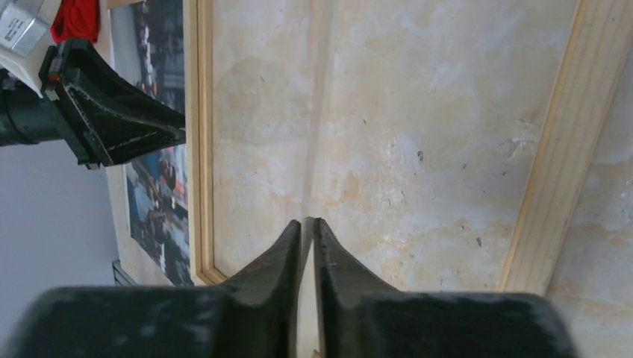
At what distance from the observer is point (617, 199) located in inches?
5.16

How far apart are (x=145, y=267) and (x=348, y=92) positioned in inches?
22.21

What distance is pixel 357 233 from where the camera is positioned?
23.0cm

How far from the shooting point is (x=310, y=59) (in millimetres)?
236

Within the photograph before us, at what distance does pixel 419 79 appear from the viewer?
18.2 cm

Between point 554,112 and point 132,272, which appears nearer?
point 554,112

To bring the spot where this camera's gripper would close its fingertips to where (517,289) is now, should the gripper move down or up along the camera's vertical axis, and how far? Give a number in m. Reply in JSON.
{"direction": "down", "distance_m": 0.034}

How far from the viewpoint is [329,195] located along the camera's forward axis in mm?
244

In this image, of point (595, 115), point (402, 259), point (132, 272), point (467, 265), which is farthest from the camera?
point (132, 272)

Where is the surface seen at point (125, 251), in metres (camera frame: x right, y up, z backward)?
(-0.414, -0.152, -0.691)

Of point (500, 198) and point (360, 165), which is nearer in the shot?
point (500, 198)

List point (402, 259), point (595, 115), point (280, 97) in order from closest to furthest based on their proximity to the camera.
point (595, 115) → point (402, 259) → point (280, 97)

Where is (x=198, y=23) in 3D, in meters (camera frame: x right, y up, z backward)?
(-0.118, 0.157, -0.318)

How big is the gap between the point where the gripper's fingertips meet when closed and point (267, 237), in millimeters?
168

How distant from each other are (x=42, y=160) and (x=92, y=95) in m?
0.54

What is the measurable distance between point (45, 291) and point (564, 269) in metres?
0.92

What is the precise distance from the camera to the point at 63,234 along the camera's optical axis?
2.317 feet

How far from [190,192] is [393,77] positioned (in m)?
0.26

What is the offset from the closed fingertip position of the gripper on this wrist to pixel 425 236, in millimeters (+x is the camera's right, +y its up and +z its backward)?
(69, -13, -45)

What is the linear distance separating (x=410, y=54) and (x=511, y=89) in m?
0.06

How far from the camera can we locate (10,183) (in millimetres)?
634

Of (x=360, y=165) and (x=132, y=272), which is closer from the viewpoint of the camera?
(x=360, y=165)

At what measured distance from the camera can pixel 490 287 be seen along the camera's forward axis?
172 mm

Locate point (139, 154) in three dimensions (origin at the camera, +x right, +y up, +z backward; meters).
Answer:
(-0.188, 0.029, -0.340)

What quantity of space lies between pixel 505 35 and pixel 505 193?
0.247 ft

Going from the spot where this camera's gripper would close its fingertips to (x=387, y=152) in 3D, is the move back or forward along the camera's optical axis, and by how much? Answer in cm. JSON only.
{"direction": "forward", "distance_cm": 5.4}

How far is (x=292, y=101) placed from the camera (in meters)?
0.26
